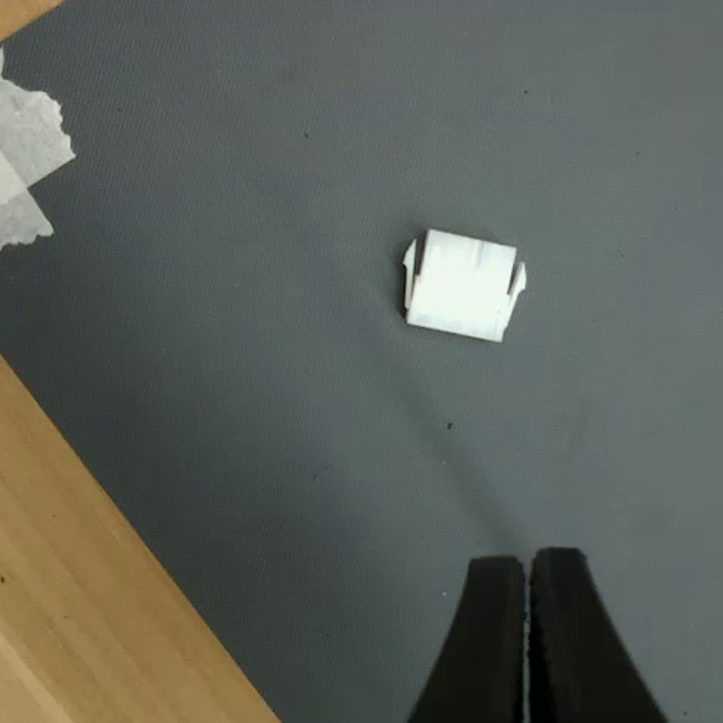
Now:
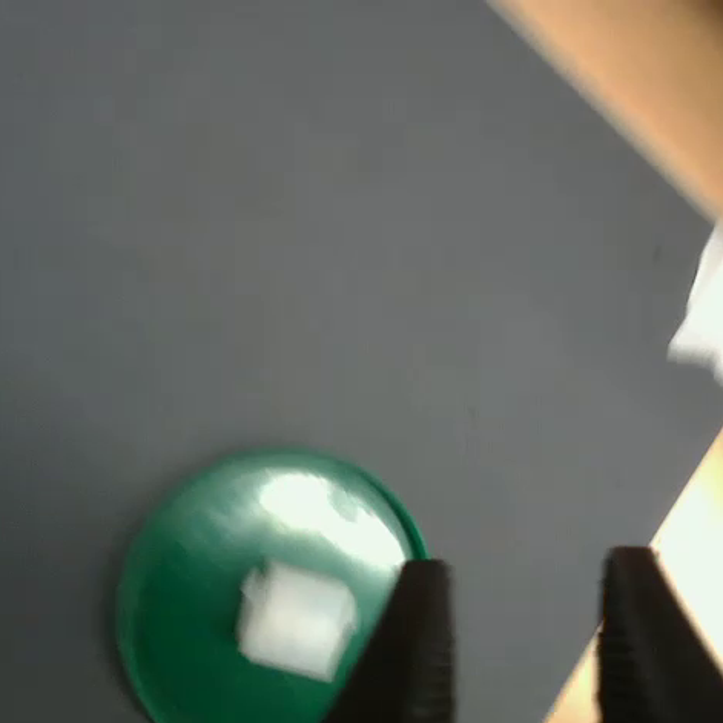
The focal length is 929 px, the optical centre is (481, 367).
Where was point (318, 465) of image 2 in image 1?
out of view
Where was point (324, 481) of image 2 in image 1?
out of view
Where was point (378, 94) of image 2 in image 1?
out of view
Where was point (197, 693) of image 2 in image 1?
out of view
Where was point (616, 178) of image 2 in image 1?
out of view
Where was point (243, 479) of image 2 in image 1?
out of view
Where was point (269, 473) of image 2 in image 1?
out of view
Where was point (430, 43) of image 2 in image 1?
out of view
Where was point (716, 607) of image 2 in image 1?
out of view
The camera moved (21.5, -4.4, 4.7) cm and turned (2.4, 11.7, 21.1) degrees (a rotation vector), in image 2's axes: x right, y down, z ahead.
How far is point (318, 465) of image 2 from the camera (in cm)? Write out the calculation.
Same point in image 1: out of view, so can't triangulate
Estimated depth ≈ 26.8 cm
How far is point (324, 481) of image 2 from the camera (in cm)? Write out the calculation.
Same point in image 1: out of view, so can't triangulate
Estimated depth ≈ 26.9 cm
